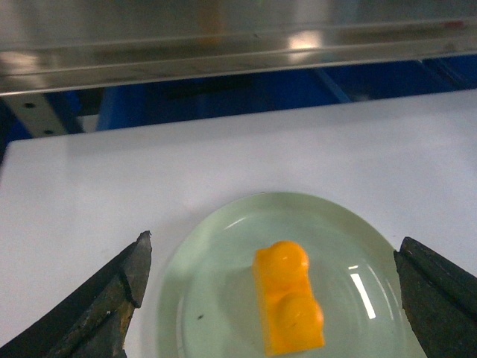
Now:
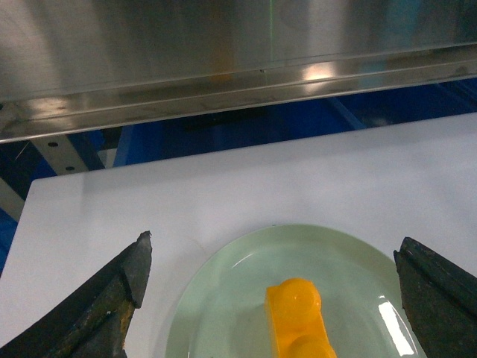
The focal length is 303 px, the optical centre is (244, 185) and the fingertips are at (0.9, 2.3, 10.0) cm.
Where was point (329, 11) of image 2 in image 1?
out of view
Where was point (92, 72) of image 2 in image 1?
[65, 26]
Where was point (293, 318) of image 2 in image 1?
[281, 277]
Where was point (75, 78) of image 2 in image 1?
[47, 32]
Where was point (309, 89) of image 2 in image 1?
[299, 57]
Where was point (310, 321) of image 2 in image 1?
[297, 280]
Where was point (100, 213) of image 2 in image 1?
[86, 178]
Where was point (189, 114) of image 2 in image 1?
[178, 77]
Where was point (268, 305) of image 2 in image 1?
[257, 266]
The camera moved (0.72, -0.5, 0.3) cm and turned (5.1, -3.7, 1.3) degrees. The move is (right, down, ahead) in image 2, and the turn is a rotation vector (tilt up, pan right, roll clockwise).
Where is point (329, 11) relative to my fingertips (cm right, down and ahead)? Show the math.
Match in image 1: out of view, so can't triangulate
Estimated depth ≈ 21.3 cm
Right of the camera ≈ 6.0 cm
Down from the camera ≈ -12.4 cm
From the fingertips = (right, down, depth) - fingertips = (6.0, -12.4, 21.3) - (0.9, 2.3, 10.0) = (5.1, -14.7, 11.3) cm
Would closing now pinch that exact spot? no
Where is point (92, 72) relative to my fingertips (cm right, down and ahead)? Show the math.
Match in image 1: (65, 26)
Lens distortion: small
Corrected for the turn = (65, 26) rotated by (-5.1, 3.7, -1.3) degrees = (94, 67)
Shift in y = 67 - 72 = -5 px, too small to triangulate
Estimated depth ≈ 21.0 cm
Right of the camera = (x - centre x) * depth / focal length = (92 - 244) * 21.0 / 303 = -10.5 cm
Down from the camera = (y - centre y) * depth / focal length = (72 - 185) * 21.0 / 303 = -7.8 cm
From the fingertips = (right, down, depth) - fingertips = (-10.5, -7.8, 21.0) - (0.9, 2.3, 10.0) = (-11.4, -10.1, 11.0) cm
Would closing now pinch that exact spot? no
